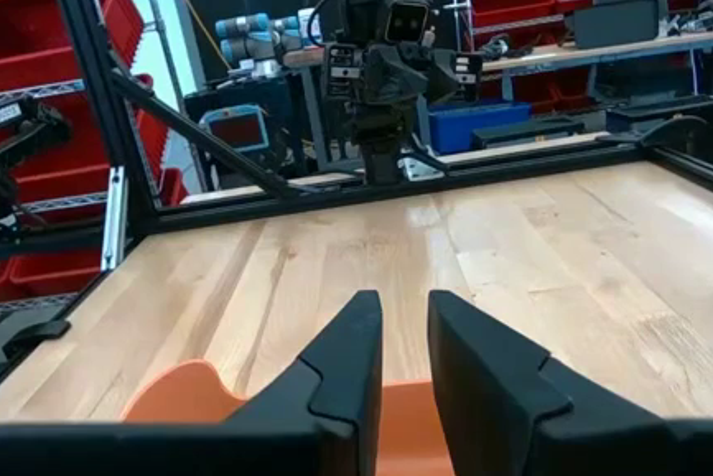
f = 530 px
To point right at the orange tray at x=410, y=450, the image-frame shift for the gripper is down.
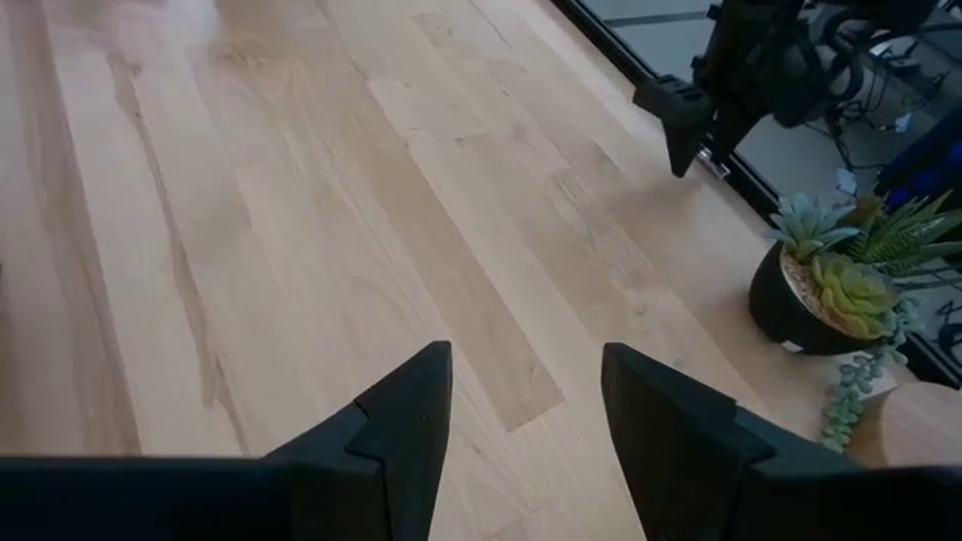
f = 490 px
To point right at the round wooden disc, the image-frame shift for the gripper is down.
